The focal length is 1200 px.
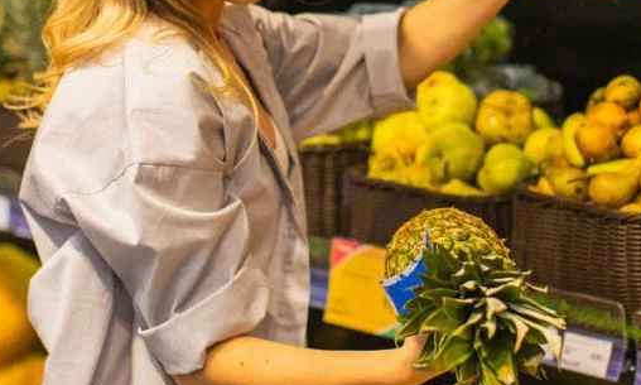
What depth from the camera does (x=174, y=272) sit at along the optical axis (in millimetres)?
1273

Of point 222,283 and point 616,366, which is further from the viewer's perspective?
point 616,366

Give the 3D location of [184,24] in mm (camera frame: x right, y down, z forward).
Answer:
(-155, -191, 1366)

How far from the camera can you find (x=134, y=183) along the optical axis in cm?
123

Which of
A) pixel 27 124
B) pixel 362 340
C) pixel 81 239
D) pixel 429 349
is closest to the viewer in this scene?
pixel 429 349

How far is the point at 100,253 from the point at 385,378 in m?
0.34

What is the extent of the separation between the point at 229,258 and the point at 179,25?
0.90 ft

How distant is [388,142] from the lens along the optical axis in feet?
6.16

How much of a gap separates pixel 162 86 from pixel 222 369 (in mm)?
306

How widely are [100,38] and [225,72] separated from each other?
0.46 ft

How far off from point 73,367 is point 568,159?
73cm

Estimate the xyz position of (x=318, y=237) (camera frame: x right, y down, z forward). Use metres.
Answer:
(0.00, 0.07, 1.89)

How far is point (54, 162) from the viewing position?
1.30 m

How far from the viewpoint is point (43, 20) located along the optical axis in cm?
233

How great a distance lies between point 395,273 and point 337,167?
74cm

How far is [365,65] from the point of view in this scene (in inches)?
68.2

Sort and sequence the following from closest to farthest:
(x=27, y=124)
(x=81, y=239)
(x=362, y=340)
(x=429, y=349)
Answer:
1. (x=429, y=349)
2. (x=81, y=239)
3. (x=27, y=124)
4. (x=362, y=340)

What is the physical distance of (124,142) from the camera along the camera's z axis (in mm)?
1255

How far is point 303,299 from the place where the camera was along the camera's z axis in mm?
1496

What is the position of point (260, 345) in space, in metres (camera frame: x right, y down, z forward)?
(-0.06, 0.16, 1.29)

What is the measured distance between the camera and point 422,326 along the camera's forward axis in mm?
1076

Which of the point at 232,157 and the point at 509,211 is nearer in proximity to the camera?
the point at 232,157

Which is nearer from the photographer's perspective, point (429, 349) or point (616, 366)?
point (429, 349)
